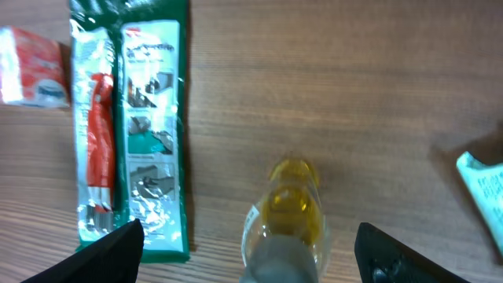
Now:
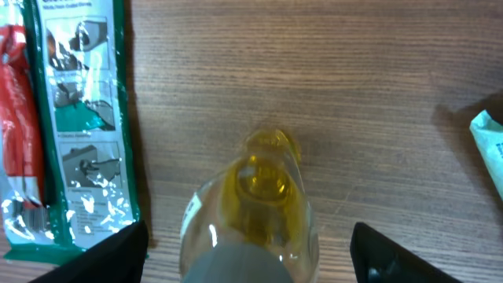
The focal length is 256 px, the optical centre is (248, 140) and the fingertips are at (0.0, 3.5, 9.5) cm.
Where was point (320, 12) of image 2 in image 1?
[337, 70]
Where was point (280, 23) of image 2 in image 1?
[305, 76]
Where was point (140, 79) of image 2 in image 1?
[193, 115]
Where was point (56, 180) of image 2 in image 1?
[122, 191]
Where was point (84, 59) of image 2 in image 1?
[154, 99]
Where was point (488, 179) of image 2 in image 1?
[475, 208]
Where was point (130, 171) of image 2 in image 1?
[182, 187]
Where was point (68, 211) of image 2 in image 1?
[130, 216]
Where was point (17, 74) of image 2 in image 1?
[104, 109]
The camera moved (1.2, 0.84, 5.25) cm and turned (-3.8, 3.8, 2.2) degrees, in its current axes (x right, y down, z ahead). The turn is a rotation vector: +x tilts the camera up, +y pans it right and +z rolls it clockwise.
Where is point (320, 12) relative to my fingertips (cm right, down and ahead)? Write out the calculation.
In image 1: (337, 70)
Lens distortion: small
Without the rotation = (337, 70) rotated by (3.8, -3.8, -2.2) degrees = (317, 50)
Parallax in y = 50 − 12 = 38 px
Pixels from centre = 50 − 140 = -90 px
Depth = (focal length × move down − pixels from centre × move ahead) / parallax = (256 × 0.84 − (-90) × 5.25) / 38 = (215.04 − (-472.5)) / 38 = 687.54 / 38 = 18.1 cm
Right of the camera ≈ 5.1 cm
Down from the camera ≈ -9.2 cm
From the fingertips = (right, down, depth) − fingertips = (5.1, -9.2, 18.1) − (0.0, 3.5, 9.5) = (5.1, -12.7, 8.6) cm
Is that point where the fingertips would close? no
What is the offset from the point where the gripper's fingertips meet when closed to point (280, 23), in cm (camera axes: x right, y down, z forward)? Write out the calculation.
In image 1: (305, 76)
Lens distortion: small
Without the rotation = (305, 76) rotated by (3.8, -3.8, -2.2) degrees = (286, 57)
Parallax in y = 57 − 23 = 34 px
Pixels from centre = 57 − 140 = -83 px
Depth = (focal length × move down − pixels from centre × move ahead) / parallax = (256 × 0.84 − (-83) × 5.25) / 34 = (215.04 − (-435.75)) / 34 = 650.79 / 34 = 19.1 cm
Right of the camera = (x − centre x) × depth / focal length = (280 − 248) × 19.1 / 256 = 2.4 cm
Down from the camera = (y − centre y) × depth / focal length = (23 − 140) × 19.1 / 256 = -8.7 cm
From the fingertips = (right, down, depth) − fingertips = (2.4, -8.7, 19.1) − (0.0, 3.5, 9.5) = (2.4, -12.2, 9.6) cm
Is that point where the fingertips would close? no
